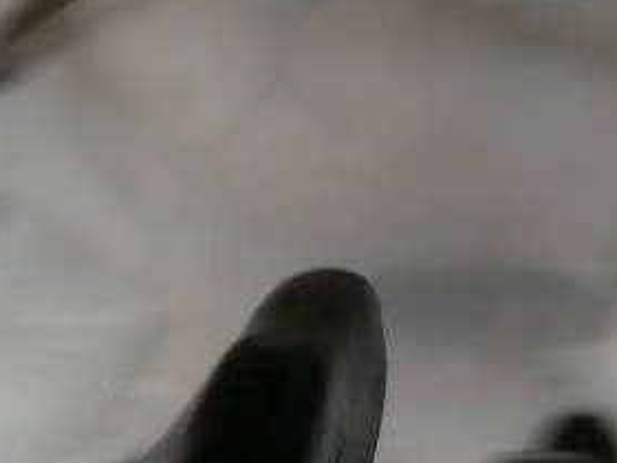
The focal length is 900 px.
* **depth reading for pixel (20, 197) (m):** 0.797
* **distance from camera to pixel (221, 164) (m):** 0.753
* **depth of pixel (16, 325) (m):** 0.773
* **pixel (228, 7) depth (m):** 0.772
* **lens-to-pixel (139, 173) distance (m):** 0.771
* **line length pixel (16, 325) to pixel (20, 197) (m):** 0.108
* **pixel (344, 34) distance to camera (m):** 0.744
